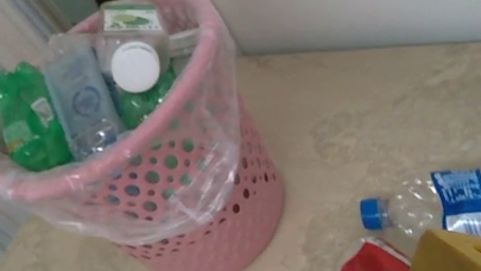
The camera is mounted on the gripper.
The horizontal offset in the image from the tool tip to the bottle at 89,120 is 3.2 inches to the left.
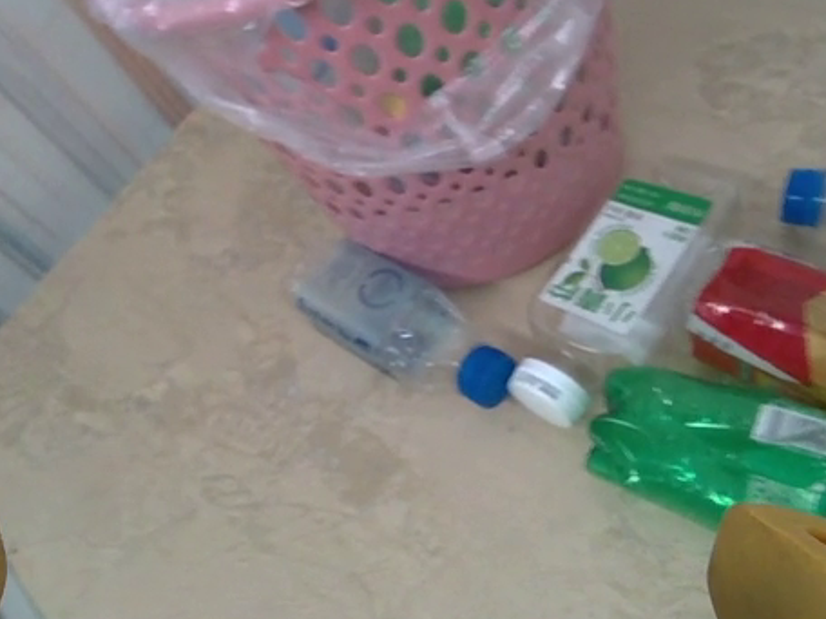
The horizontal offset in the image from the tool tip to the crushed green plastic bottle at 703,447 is 6.0 inches to the right.
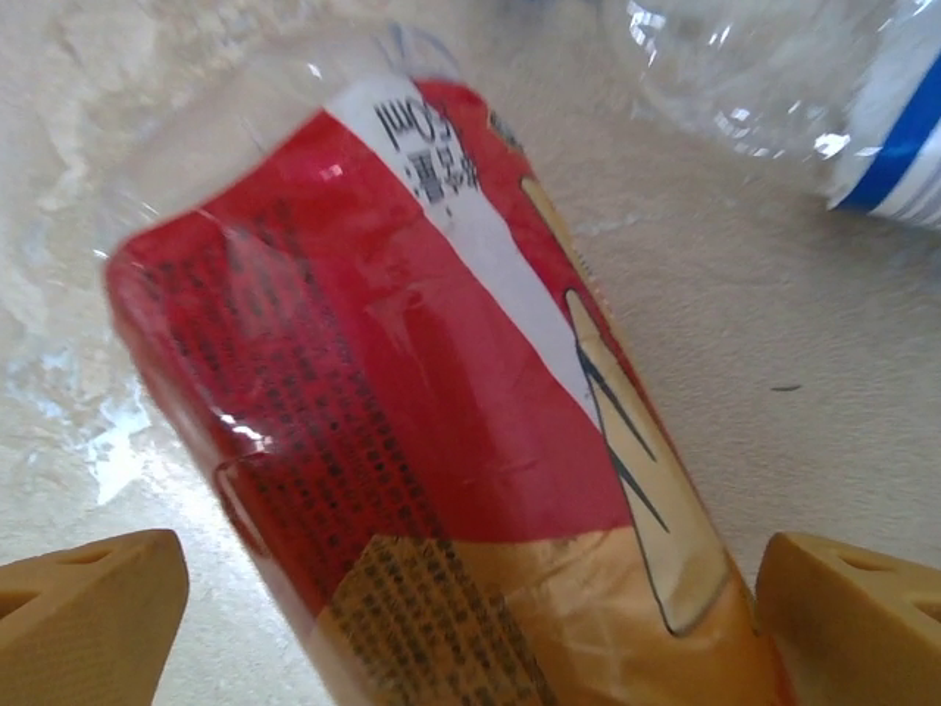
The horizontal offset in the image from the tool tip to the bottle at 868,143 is 2.0 inches to the right.
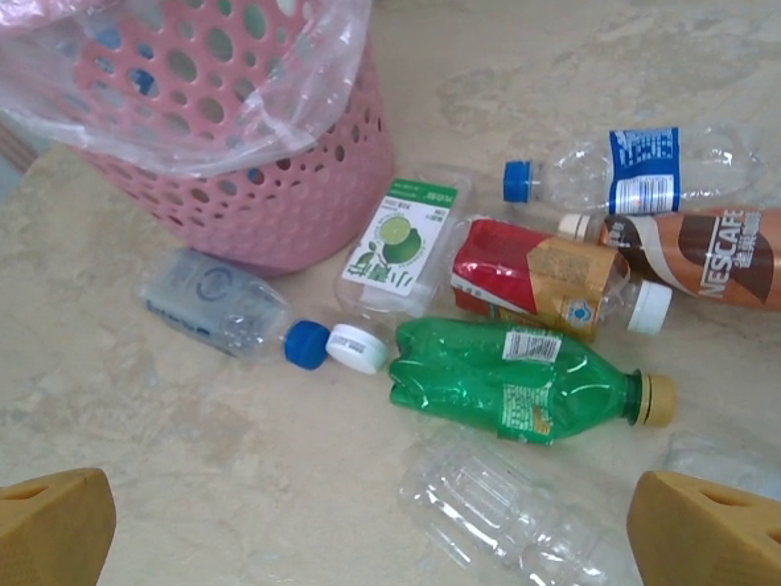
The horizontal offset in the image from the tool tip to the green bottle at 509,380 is 3.2 inches to the right.
